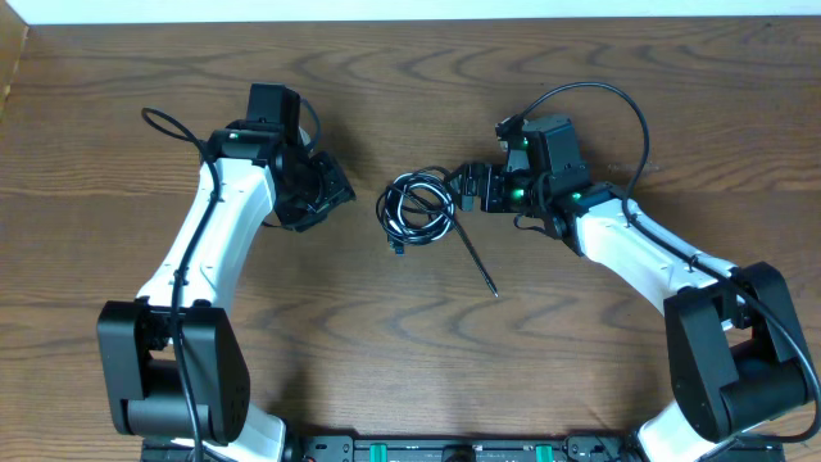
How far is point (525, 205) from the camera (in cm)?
76.5
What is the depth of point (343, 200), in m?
0.76
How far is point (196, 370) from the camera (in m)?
0.44
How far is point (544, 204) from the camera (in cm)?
69.5
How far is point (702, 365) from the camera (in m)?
0.45
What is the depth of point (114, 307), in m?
0.44
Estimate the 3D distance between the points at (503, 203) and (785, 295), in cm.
39.2
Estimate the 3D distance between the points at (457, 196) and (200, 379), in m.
0.46
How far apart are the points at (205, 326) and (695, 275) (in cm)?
39.4
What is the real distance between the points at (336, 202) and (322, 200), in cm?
2.0
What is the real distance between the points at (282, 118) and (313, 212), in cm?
13.6
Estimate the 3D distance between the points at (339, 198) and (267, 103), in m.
0.16
